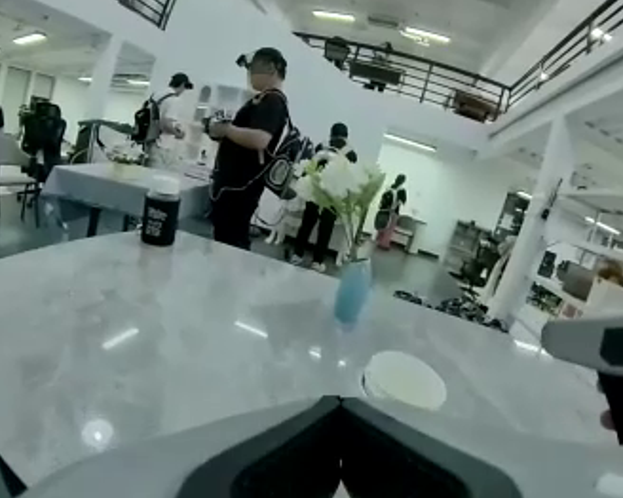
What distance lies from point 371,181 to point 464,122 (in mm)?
5297

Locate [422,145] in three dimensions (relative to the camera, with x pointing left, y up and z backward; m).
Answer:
(-2.175, 2.083, -5.277)

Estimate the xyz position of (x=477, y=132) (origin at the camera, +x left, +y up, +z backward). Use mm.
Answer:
(-2958, 2149, -4489)

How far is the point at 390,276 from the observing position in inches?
144.54

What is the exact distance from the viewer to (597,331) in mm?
103

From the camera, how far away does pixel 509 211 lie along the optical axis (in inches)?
187.33

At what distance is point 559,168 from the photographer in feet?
7.28

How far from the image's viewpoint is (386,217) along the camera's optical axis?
17.434 feet

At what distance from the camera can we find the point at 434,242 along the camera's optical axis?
18.073 ft

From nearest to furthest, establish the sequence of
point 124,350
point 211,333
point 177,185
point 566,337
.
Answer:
point 566,337
point 124,350
point 211,333
point 177,185

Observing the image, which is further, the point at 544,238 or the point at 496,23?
the point at 496,23

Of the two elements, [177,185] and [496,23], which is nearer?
[177,185]

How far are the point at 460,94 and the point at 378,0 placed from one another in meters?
3.14

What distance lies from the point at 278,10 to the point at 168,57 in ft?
12.58

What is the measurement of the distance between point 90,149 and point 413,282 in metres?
4.47

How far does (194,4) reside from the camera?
3617 mm

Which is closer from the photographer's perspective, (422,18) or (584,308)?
(584,308)

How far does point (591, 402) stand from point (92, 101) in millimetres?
5433

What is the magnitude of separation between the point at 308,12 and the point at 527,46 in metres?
5.18

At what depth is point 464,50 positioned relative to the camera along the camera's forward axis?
5587 mm

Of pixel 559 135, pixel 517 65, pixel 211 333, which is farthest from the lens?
pixel 517 65

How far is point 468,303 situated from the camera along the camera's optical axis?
291.1 centimetres

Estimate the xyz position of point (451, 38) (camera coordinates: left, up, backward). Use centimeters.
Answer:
(-319.4, 505.6, -548.7)
